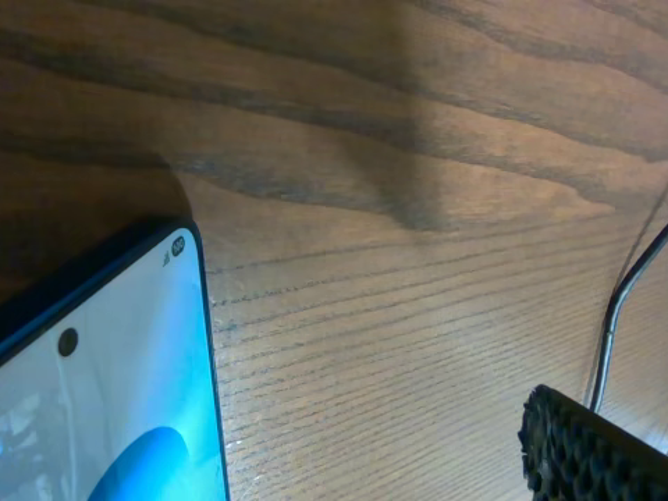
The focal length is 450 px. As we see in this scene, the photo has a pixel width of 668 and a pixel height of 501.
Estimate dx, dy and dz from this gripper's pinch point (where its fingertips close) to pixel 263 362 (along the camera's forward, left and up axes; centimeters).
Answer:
(1.7, 1.5, 0.6)

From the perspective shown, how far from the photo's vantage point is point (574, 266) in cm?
18.3

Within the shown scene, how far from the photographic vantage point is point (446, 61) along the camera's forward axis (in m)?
0.11

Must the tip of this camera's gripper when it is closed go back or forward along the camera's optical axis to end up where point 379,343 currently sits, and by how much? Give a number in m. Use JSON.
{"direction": "forward", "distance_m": 0.039}

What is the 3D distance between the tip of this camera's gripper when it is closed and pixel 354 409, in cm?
4.7

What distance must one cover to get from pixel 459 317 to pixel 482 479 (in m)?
0.10

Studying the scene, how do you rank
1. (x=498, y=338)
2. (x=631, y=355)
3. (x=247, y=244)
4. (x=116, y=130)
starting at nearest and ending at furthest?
(x=116, y=130) < (x=247, y=244) < (x=498, y=338) < (x=631, y=355)

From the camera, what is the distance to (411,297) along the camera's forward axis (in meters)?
0.13

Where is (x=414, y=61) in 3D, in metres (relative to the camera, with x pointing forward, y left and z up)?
(0.104, -0.018, 0.044)

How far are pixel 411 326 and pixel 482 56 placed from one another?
3.07 inches

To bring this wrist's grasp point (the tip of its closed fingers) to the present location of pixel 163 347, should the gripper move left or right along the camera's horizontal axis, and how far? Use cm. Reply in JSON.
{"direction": "left", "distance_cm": 2.9}

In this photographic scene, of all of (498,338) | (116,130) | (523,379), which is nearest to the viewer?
(116,130)

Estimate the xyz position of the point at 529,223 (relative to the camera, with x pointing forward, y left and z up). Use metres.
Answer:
(0.154, -0.066, 0.009)

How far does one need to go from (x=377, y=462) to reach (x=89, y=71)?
144mm

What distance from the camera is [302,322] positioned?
11.4 centimetres

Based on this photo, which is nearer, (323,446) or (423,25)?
(423,25)

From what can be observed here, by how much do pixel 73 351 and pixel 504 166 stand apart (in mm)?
121

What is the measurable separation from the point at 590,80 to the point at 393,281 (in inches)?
3.63

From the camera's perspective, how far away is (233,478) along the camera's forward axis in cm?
12.1

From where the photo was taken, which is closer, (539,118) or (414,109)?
(414,109)

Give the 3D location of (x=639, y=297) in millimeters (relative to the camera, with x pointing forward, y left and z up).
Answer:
(235, -159, -24)

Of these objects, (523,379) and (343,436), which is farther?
(523,379)

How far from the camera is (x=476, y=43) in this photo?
0.369ft

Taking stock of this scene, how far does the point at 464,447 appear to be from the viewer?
0.619ft

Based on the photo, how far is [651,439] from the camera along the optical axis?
14.16 inches

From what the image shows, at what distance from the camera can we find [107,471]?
0.245 ft

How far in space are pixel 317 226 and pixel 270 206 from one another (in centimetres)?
1.4
